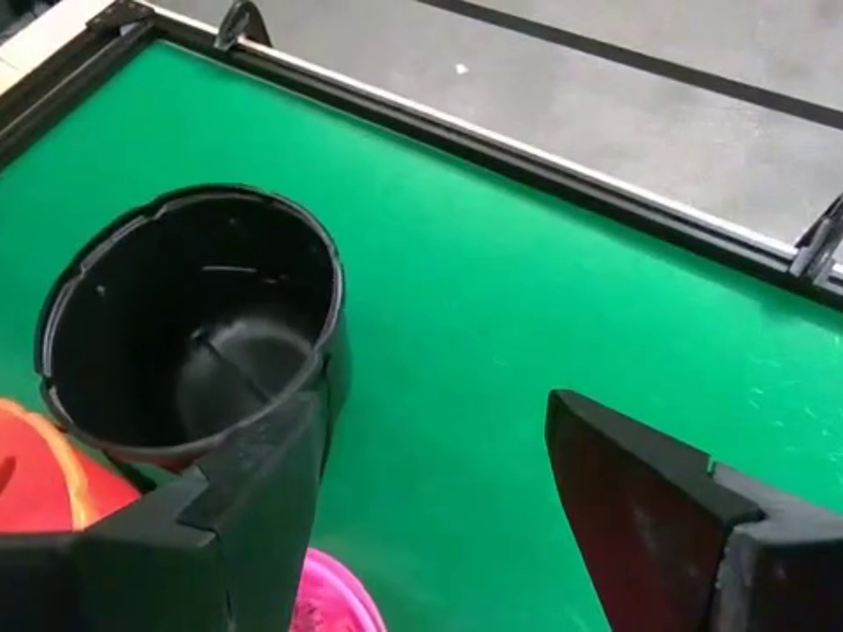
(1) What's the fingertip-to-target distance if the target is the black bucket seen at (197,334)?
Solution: Around 37 centimeters to the black bucket seen at (197,334).
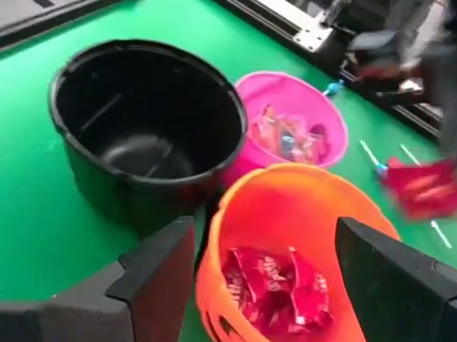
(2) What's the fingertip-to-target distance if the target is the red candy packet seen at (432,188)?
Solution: Around 17 centimeters to the red candy packet seen at (432,188).
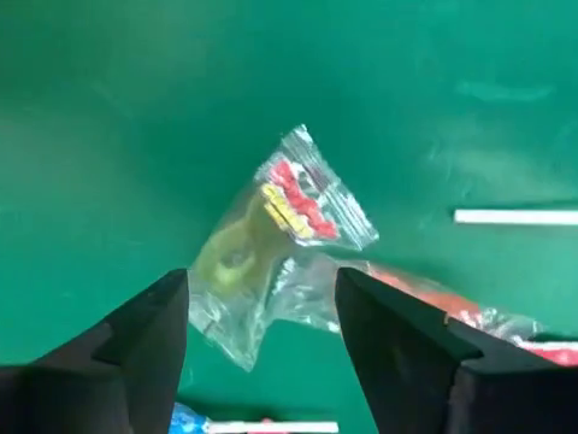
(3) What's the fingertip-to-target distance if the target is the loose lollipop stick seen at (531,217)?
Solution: Around 9 centimeters to the loose lollipop stick seen at (531,217).
